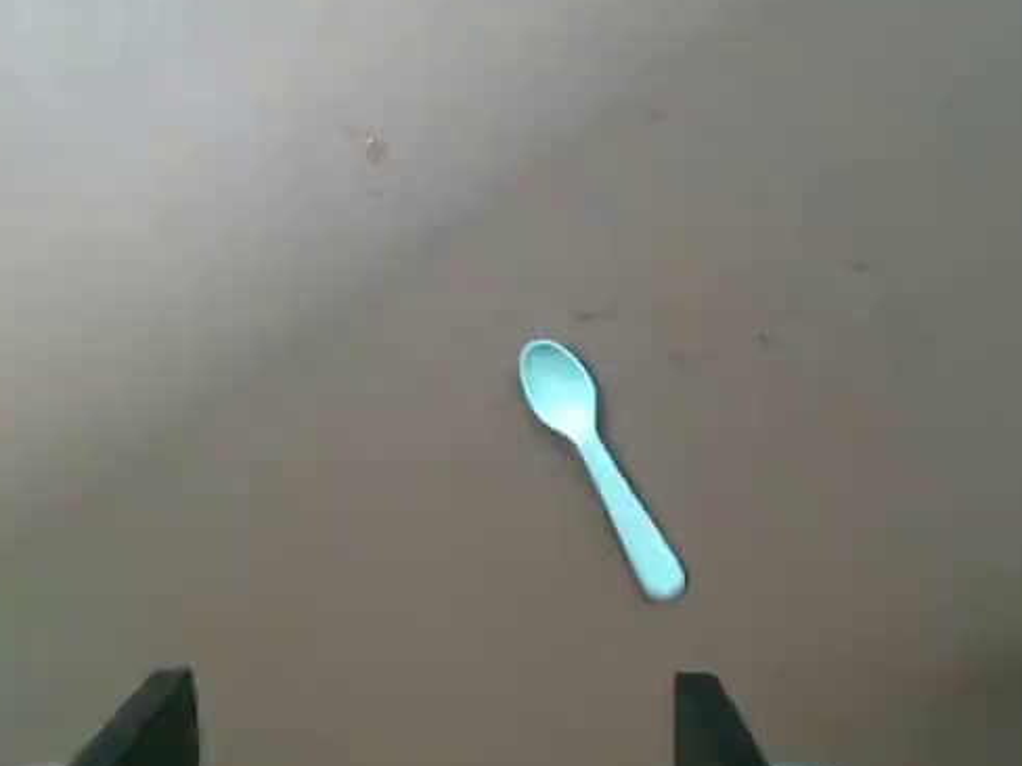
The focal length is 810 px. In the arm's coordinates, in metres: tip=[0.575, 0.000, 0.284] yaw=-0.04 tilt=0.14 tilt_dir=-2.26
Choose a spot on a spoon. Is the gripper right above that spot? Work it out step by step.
Spoon: at (556, 381)
Spot straight below the gripper: (515, 382)
Offset right in the picture ~ 0.021 m
Offset up in the picture ~ 0.002 m
Picture right, in the arm's axes = (cos(yaw), sin(yaw)) = (cos(-0.04), sin(-0.04)) = (0.999, -0.040)
Picture up, in the arm's axes = (-sin(yaw), cos(yaw)) = (0.040, 0.999)
Move = offset right * picture right + offset up * picture up = 0.021 * (0.999, -0.040) + 0.002 * (0.040, 0.999) = (0.021, 0.001) m
New position = tip + move = (0.575, 0.000) + (0.021, 0.001) = (0.596, 0.001) m
Distance to move = sqrt(0.021**2 + 0.001**2) = 0.021 m
Lined up (within 0.02 m)? 0.021 >= 0.02, so no
